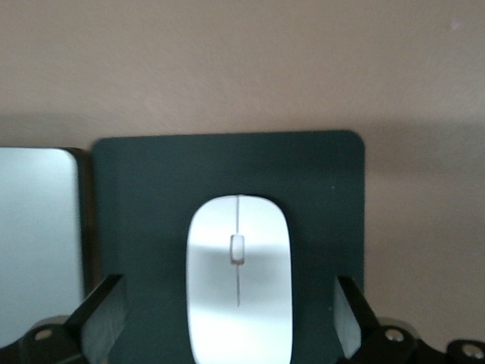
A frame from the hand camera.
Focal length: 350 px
- How deep is the mouse @ x=238, y=281 relative to the fingertips, in the gripper's pointing direction?
- 3.0 centimeters
